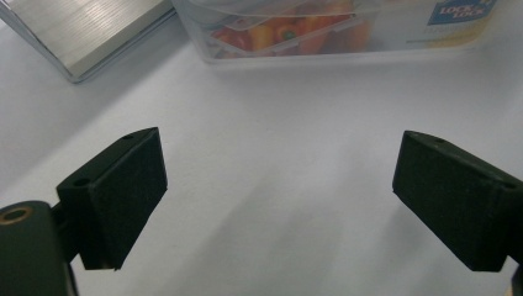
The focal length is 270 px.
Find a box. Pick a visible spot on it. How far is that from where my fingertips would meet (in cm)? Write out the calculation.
Where the fingertips would meet: at (285, 152), depth ≈ 11.2 cm
Box: at (253, 27), depth ≈ 15.6 cm
Forward = object depth − fingertip depth = 15.6 − 11.2 = 4.4 cm
Right of the fingertips ≈ -1.5 cm
Down from the fingertips ≈ -7.2 cm
Total distance = √(forward² + right² + down²) = √(4.4² + (-1.5)² + (-7.2)²) = 8.6 cm
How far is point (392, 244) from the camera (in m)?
0.115
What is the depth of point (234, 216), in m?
0.132
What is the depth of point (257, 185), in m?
0.138
